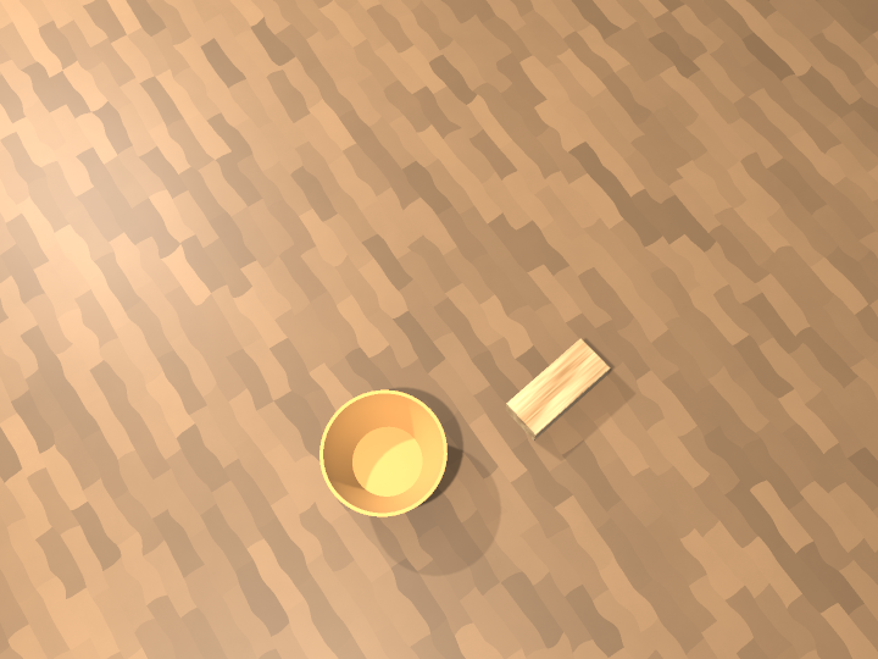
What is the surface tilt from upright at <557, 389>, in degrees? 90
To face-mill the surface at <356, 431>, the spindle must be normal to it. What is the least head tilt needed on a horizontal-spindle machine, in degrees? 28
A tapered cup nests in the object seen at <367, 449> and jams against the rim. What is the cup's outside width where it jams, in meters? 0.078
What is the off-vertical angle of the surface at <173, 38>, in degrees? 90
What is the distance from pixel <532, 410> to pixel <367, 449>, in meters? 0.114
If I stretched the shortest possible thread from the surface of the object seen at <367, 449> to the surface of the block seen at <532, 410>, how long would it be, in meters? 0.052
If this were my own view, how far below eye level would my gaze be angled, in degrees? 71
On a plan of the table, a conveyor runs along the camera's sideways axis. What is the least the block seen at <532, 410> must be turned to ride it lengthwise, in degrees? 41
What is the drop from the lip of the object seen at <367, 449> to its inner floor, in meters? 0.032
